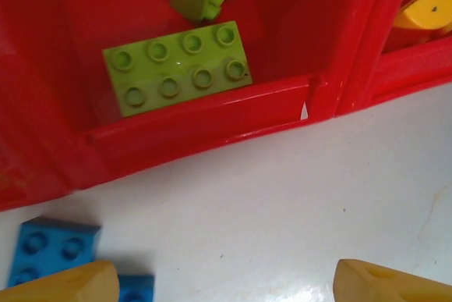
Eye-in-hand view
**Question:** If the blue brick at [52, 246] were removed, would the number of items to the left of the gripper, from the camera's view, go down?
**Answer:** yes

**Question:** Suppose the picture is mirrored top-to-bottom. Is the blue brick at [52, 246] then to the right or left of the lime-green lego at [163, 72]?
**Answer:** left

